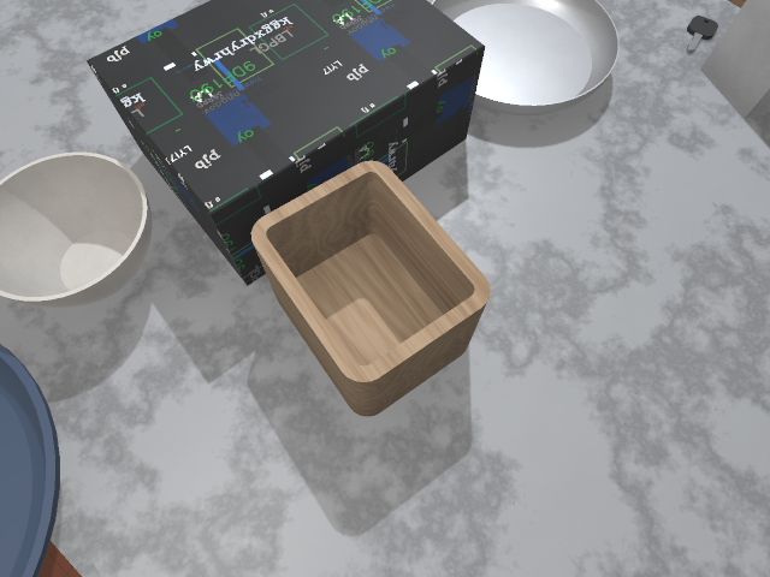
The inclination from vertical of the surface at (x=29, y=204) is 22°.
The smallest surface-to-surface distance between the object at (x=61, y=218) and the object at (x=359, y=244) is 6.6 centimetres.
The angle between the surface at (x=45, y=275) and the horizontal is 54°.
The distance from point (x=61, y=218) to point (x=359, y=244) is 18.8 centimetres.
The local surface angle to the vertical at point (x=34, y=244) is 32°.
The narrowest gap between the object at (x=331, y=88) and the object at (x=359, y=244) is 1.0 centimetres.
